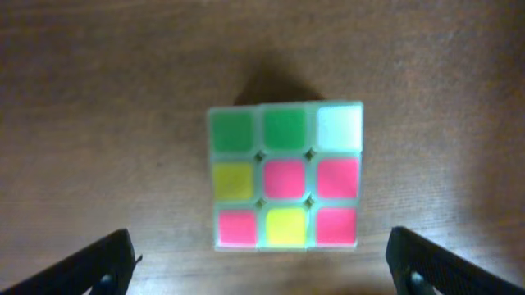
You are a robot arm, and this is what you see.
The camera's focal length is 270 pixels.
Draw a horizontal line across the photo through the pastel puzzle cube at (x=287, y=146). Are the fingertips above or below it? In the photo, the fingertips are below the pastel puzzle cube at (x=287, y=146).
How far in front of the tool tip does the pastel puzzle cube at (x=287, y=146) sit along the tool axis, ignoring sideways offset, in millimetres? The pastel puzzle cube at (x=287, y=146): 17 mm.
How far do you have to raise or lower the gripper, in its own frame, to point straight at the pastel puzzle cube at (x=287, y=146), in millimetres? Move 30 mm up.
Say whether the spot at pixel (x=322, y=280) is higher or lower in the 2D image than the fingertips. In the 2D image, the spot at pixel (x=322, y=280) appears lower than the fingertips.
